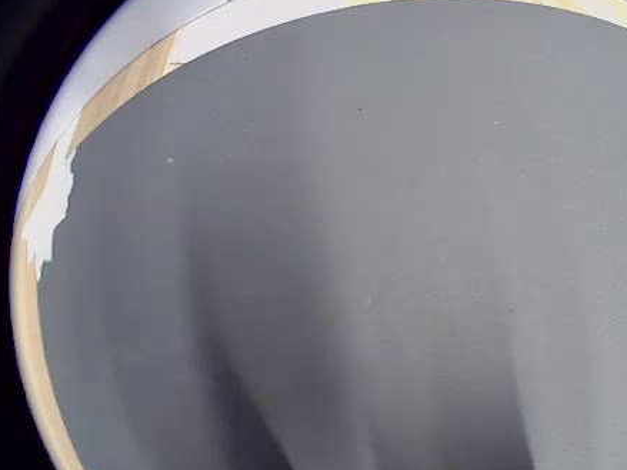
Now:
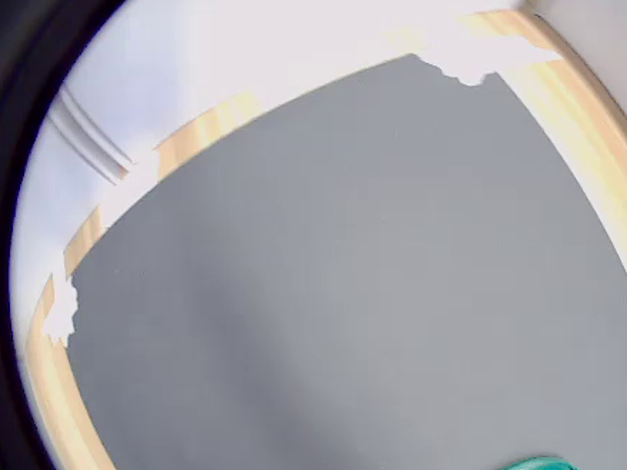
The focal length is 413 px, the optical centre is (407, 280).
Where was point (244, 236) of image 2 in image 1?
[589, 208]
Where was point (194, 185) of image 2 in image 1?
[466, 44]
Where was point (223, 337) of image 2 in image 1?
[477, 431]
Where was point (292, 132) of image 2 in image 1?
out of view
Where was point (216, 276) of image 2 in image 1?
[505, 275]
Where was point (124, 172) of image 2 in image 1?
out of view
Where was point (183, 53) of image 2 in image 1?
out of view
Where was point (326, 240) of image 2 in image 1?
out of view
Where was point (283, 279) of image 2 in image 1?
out of view
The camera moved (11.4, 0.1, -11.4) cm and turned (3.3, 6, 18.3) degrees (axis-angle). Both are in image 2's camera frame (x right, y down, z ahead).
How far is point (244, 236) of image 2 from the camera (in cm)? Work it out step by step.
Same point in image 1: (589, 208)
Lens distortion: too large to triangulate
Depth by eye ≈ 20.2 cm
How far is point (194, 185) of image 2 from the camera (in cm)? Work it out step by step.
Same point in image 1: (466, 44)
Lens distortion: too large to triangulate
Depth by eye ≈ 20.2 cm
